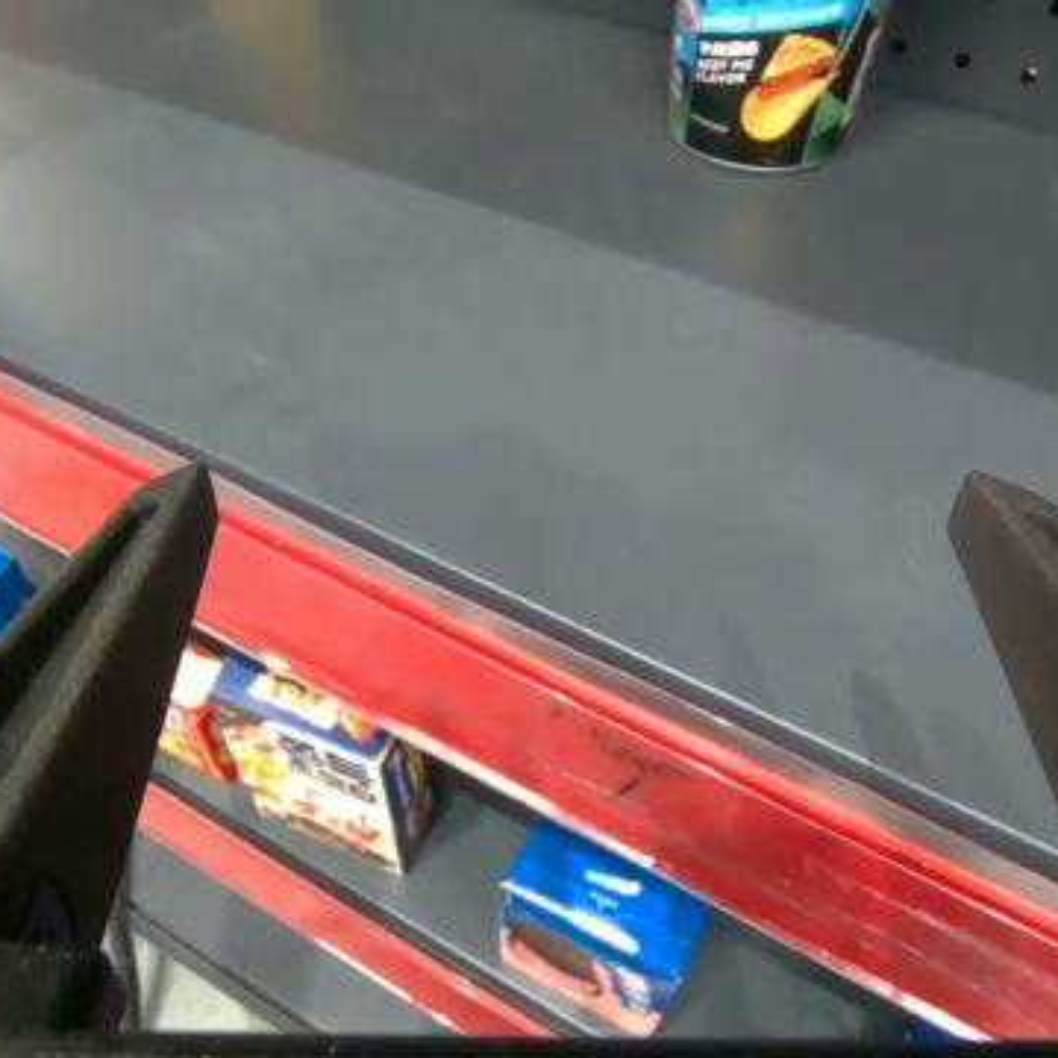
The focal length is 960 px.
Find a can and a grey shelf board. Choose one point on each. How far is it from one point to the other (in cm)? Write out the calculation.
Can: at (771, 57), depth ~ 34.7 cm
Grey shelf board: at (627, 377), depth ~ 30.4 cm
Gap across the image ~ 13.7 cm
Depth gap = 34.7 - 30.4 = 4.3 cm
Distance = sqrt(gap across the image**2 + depth gap**2) = sqrt(13.7**2 + 4.3**2) = 14.4 cm
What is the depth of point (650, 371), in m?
0.306
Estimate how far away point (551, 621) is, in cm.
25.4
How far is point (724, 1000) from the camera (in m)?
0.518
